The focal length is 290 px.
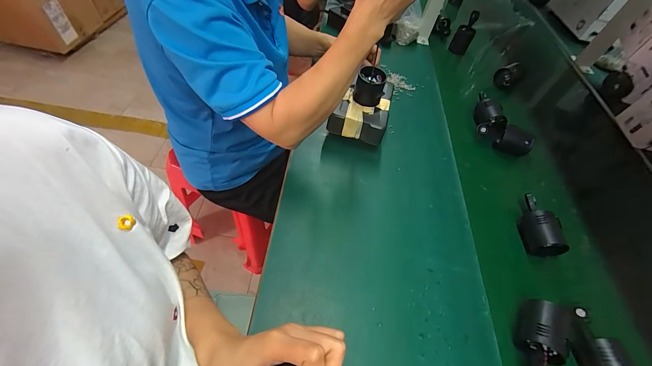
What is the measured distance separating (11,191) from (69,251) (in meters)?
0.051

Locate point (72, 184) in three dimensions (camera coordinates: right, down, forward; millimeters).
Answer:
(-187, 1, 212)

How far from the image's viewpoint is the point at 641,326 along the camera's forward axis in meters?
0.759

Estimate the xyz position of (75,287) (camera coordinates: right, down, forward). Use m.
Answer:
(-0.174, 0.072, 0.199)

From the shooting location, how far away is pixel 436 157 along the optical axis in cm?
61.9

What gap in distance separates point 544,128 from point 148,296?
1.309 m

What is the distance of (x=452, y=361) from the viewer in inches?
15.36

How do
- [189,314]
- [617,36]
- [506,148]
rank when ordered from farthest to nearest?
[617,36]
[506,148]
[189,314]

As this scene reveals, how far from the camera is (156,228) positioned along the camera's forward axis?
0.307 metres

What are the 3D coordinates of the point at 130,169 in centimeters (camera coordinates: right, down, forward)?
(-18.2, -1.3, 26.6)

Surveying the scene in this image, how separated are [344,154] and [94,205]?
43.7 cm

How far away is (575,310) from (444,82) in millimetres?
768

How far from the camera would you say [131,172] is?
0.877ft

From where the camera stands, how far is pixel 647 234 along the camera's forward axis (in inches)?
30.76

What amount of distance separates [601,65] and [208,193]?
1.394 metres

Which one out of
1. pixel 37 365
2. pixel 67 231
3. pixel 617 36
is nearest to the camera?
pixel 37 365

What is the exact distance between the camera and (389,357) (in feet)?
1.252

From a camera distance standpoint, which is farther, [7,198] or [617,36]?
[617,36]

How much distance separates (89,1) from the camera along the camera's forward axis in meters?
1.924

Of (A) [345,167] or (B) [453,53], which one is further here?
(B) [453,53]

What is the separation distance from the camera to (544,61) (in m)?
1.147

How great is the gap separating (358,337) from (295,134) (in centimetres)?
30.9

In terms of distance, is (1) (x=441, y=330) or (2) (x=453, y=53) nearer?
(1) (x=441, y=330)
